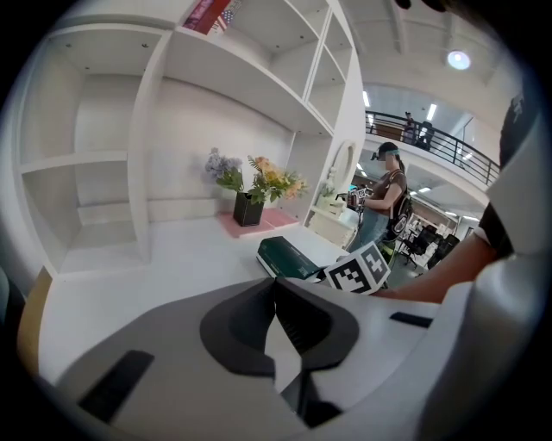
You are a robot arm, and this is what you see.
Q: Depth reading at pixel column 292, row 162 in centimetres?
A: around 74.0 cm
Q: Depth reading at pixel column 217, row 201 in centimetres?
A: around 56.4 cm
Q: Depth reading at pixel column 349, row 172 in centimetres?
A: around 163.1 cm
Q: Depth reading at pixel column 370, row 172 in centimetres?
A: around 402.5 cm
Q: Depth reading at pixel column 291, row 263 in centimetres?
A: around 29.9 cm
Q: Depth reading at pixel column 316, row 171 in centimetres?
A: around 65.4 cm
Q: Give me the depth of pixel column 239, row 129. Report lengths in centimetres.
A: around 48.9 cm
